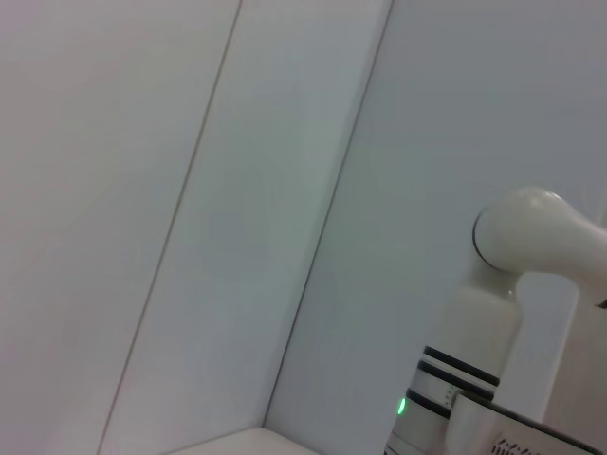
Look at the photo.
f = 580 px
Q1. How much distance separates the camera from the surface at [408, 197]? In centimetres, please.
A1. 89.9 cm

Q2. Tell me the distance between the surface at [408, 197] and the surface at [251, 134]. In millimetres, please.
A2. 318 mm

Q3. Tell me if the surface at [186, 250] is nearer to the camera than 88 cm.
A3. yes

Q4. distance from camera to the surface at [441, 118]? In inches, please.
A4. 35.3 in

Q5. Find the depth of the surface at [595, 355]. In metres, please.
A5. 1.577 m

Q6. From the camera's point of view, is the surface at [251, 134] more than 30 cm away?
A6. yes

